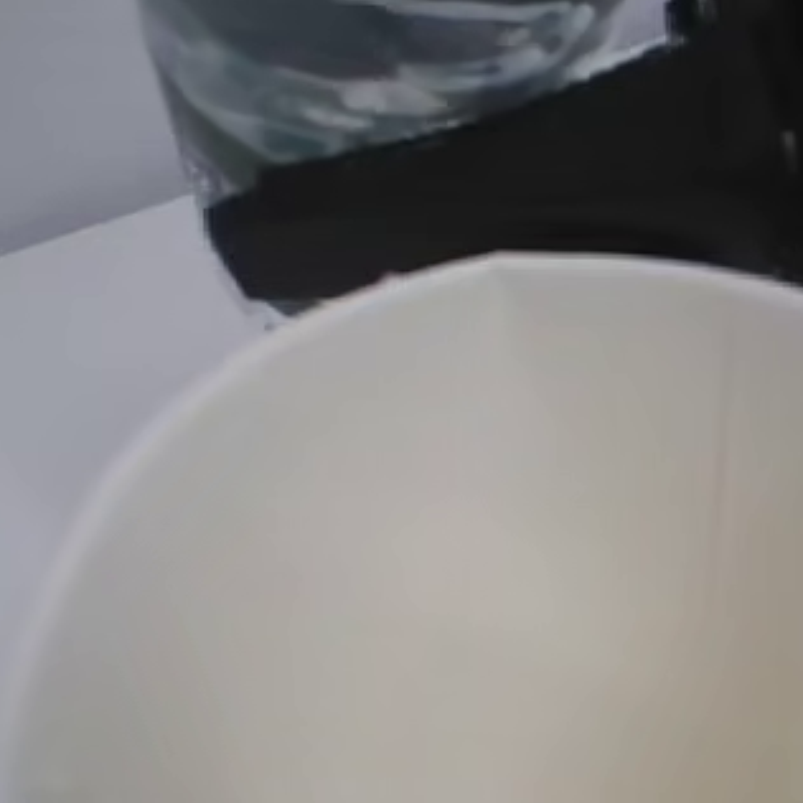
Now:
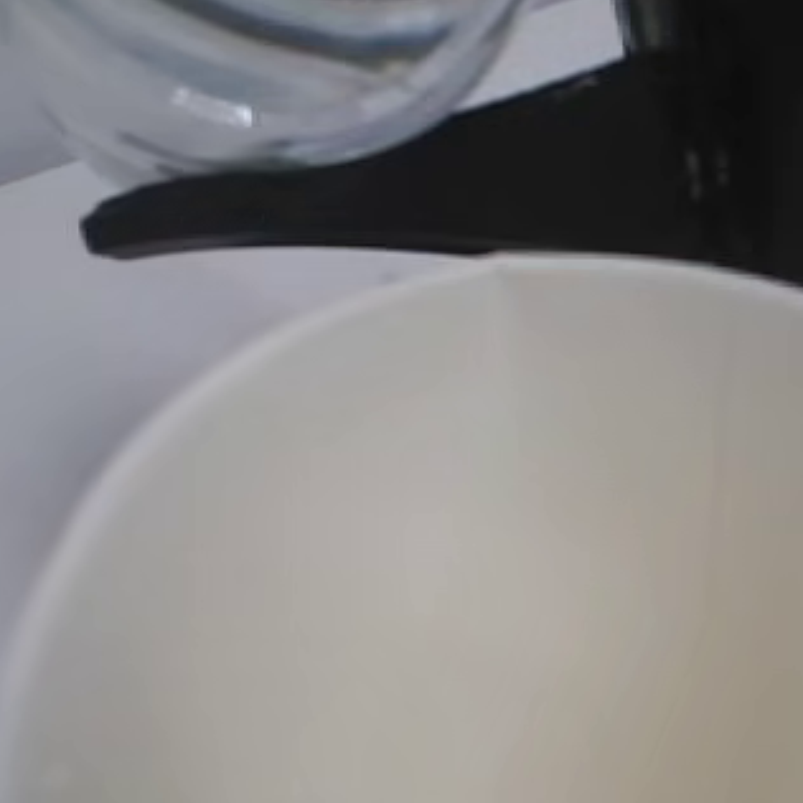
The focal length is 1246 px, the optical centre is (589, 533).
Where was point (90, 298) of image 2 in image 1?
[195, 327]
